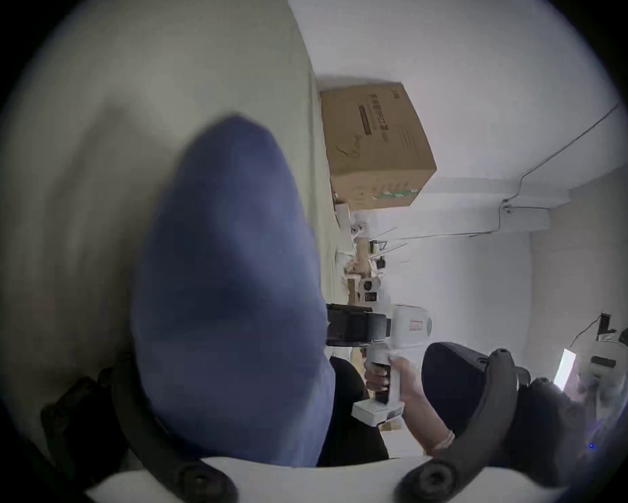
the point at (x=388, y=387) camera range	24 centimetres
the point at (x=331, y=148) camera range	80 centimetres
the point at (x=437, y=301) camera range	243 centimetres
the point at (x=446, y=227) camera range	235 centimetres
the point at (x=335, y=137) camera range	80 centimetres
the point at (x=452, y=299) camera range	237 centimetres
